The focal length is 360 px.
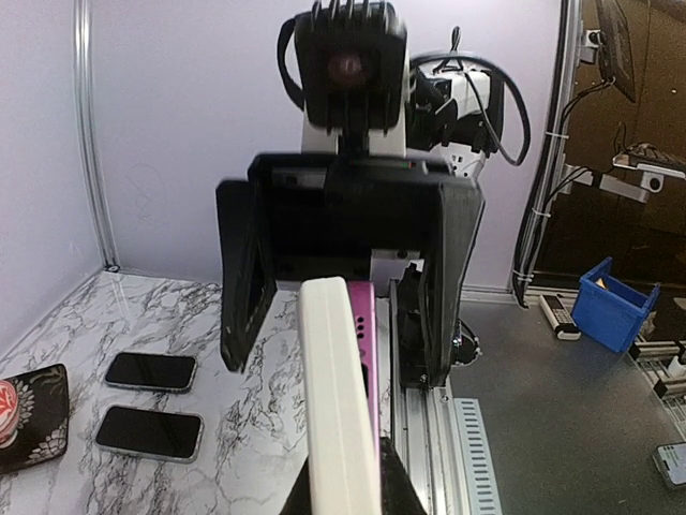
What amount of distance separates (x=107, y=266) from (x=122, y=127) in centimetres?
36.9

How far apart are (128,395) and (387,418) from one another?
14.99 inches

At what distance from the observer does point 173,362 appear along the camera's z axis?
1.668 ft

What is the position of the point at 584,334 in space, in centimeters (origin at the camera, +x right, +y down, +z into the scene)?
(48.2, 14.2, 62.7)

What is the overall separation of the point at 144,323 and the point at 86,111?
20.67 inches

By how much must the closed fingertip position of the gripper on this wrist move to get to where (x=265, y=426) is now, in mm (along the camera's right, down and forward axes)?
(-112, 159, 341)

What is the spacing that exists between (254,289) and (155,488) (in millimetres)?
366

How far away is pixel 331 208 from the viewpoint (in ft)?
0.559

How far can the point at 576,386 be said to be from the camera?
503 millimetres

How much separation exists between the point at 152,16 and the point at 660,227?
3383 mm

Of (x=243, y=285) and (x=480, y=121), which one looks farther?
(x=480, y=121)

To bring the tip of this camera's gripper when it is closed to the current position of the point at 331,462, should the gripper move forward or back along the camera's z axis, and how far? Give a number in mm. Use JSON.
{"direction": "back", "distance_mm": 36}

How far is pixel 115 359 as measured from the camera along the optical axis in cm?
49.2

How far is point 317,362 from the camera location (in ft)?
0.236

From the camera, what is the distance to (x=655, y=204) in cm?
211.1

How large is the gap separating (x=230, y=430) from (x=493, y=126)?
1.759 ft

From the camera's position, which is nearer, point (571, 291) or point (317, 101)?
point (317, 101)

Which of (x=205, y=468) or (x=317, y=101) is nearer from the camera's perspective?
(x=317, y=101)

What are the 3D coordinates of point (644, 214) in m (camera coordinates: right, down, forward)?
(2.300, -0.395, 2.156)

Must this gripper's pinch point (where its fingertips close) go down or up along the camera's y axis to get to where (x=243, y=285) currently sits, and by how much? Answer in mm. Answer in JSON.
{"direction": "up", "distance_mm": 45}

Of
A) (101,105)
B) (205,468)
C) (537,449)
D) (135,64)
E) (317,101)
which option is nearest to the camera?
(317,101)

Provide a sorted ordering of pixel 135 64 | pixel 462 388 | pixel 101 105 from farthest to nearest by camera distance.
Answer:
pixel 101 105, pixel 135 64, pixel 462 388

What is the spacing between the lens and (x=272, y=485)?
0.358 m

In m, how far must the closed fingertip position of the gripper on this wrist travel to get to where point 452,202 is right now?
0.101

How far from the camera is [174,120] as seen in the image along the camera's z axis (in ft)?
2.183

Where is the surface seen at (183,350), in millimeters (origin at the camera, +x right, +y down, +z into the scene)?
(-277, 142, 550)

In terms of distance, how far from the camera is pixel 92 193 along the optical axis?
727mm
